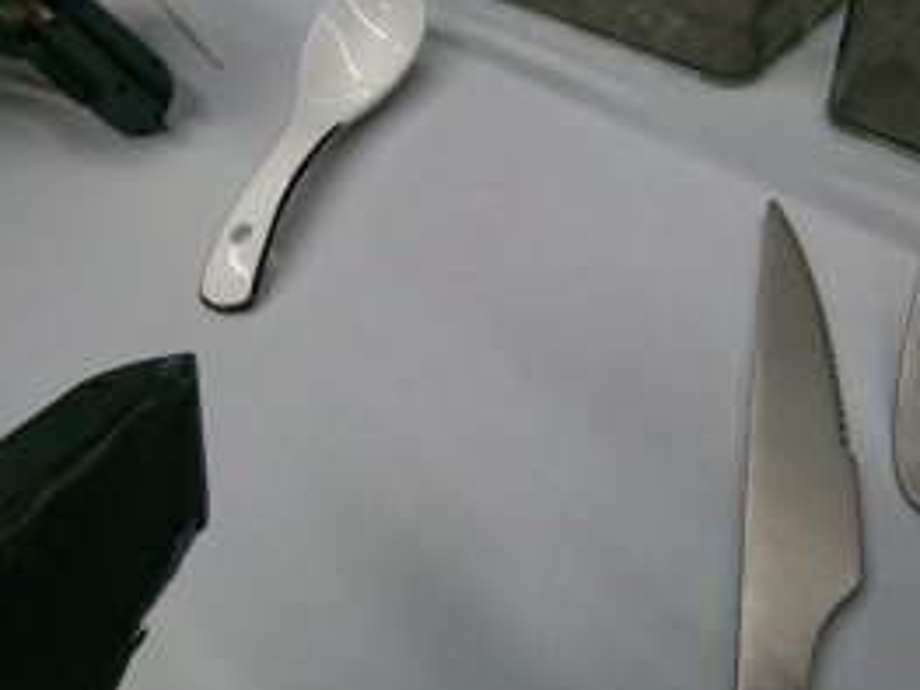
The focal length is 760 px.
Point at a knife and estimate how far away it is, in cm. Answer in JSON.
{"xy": [802, 506], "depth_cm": 14.3}
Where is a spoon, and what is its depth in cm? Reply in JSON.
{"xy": [362, 40], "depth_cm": 25.2}
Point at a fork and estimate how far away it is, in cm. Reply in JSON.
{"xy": [918, 429], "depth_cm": 15.0}
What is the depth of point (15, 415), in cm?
19.0
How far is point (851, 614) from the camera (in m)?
0.131
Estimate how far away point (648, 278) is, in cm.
18.7
